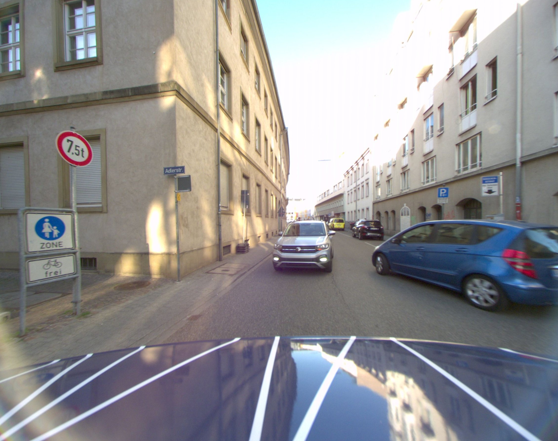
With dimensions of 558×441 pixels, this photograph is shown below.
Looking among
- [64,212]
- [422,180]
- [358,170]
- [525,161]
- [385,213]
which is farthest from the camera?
[358,170]

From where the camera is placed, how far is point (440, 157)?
41.0 feet

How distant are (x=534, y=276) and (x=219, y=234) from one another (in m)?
7.83

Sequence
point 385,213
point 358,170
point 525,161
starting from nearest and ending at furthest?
1. point 525,161
2. point 385,213
3. point 358,170

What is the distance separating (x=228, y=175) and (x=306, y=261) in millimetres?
5772

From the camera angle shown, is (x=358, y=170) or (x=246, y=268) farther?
(x=358, y=170)

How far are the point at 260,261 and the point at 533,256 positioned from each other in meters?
7.54

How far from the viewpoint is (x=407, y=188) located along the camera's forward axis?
1702 centimetres

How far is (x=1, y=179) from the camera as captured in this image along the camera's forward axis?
23.7 feet

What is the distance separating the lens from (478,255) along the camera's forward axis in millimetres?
4226

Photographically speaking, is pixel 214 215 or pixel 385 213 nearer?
pixel 214 215

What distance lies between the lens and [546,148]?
6.95 metres

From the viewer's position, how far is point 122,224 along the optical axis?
6.21 m

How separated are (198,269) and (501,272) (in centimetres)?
697

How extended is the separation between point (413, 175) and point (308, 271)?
13512 millimetres

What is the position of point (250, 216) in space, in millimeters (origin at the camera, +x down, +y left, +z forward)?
(-243, 1666, 12905)

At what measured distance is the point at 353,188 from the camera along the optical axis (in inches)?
1417

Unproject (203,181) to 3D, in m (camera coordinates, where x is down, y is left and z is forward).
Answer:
(-1.29, 2.54, 7.46)

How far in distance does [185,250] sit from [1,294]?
432 cm

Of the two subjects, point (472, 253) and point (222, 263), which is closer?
point (472, 253)

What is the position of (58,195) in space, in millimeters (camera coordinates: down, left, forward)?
(-722, 6505, 6561)

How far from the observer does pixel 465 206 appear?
1093 cm

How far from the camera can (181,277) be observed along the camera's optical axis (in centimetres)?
611
